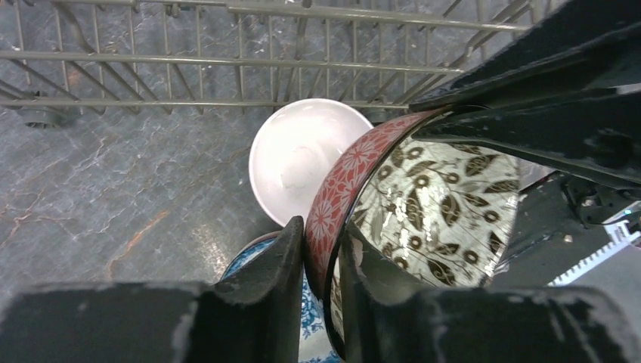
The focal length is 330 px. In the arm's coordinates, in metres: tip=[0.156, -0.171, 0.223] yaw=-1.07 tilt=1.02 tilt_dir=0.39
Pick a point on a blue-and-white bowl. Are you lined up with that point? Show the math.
Blue-and-white bowl: at (314, 348)
Going straight down, the gripper lands at: (321, 223)
Gap right in the image ≈ 0.019 m, ignoring height (the point only appears left of the landing spot because of the viewpoint)
Gap up in the image ≈ -0.109 m
Image right, in the arm's axes = (cos(yaw), sin(yaw)) = (cos(-1.07), sin(-1.07)) = (0.480, -0.877)
Image up, in the arm's axes = (-sin(yaw), cos(yaw)) = (0.877, 0.480)
Move = gap right · image right + gap up · image up = 0.019 · (0.480, -0.877) + (-0.109) · (0.877, 0.480) = (-0.086, -0.069) m
New position = tip + move = (0.156, -0.171) + (-0.086, -0.069) = (0.070, -0.240) m
Distance to move = √((-0.086)² + (-0.069)²) = 0.110 m
Lined up (within 0.02 m)? 0.110 ≥ 0.02, so no
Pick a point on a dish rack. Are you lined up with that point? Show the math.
Dish rack: at (221, 62)
Going straight down, the gripper lands at: (321, 223)
Gap right in the image ≈ -0.054 m
Gap up in the image ≈ 0.100 m
Image right, in the arm's axes = (cos(yaw), sin(yaw)) = (cos(-1.07), sin(-1.07)) = (0.480, -0.877)
Image up, in the arm's axes = (-sin(yaw), cos(yaw)) = (0.877, 0.480)
Move = gap right · image right + gap up · image up = -0.054 · (0.480, -0.877) + 0.100 · (0.877, 0.480) = (0.062, 0.095) m
New position = tip + move = (0.156, -0.171) + (0.062, 0.095) = (0.218, -0.076) m
Distance to move = √(0.062² + 0.095²) = 0.113 m
Lined up (within 0.02 m)? 0.113 ≥ 0.02, so no
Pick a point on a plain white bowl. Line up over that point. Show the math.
Plain white bowl: at (312, 128)
Going straight down, the gripper lands at: (321, 223)
Gap right in the image ≈ 0.013 m, ignoring height (the point only appears left of the landing spot because of the viewpoint)
Gap up in the image ≈ 0.081 m
Image right, in the arm's axes = (cos(yaw), sin(yaw)) = (cos(-1.07), sin(-1.07)) = (0.480, -0.877)
Image up, in the arm's axes = (-sin(yaw), cos(yaw)) = (0.877, 0.480)
Move = gap right · image right + gap up · image up = 0.013 · (0.480, -0.877) + 0.081 · (0.877, 0.480) = (0.077, 0.027) m
New position = tip + move = (0.156, -0.171) + (0.077, 0.027) = (0.233, -0.144) m
Distance to move = √(0.077² + 0.027²) = 0.082 m
Lined up already (within 0.02 m)? 0.082 ≥ 0.02, so no
